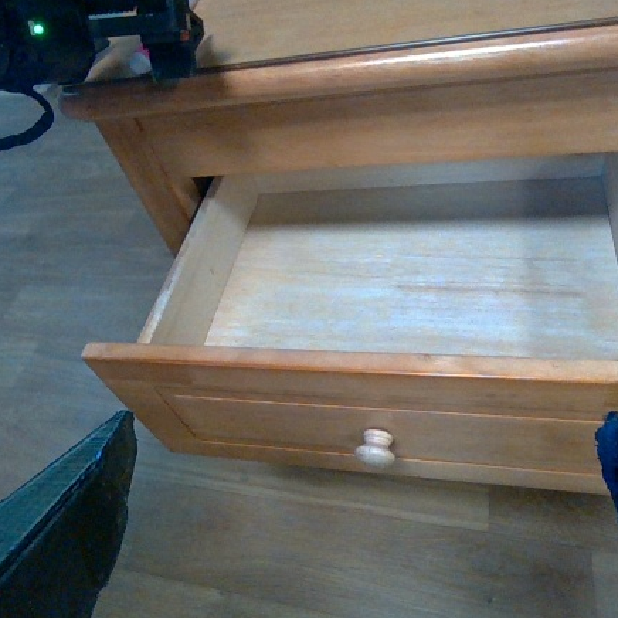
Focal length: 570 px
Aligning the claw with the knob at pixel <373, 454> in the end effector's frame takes 30 millimetres to the right and 181 millimetres down.
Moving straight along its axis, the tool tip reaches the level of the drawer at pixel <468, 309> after 298 millimetres.
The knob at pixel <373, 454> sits 251 millimetres from the gripper's fingertips.
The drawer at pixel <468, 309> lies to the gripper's right.
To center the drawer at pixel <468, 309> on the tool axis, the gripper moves 113 millimetres to the right and 156 millimetres down.
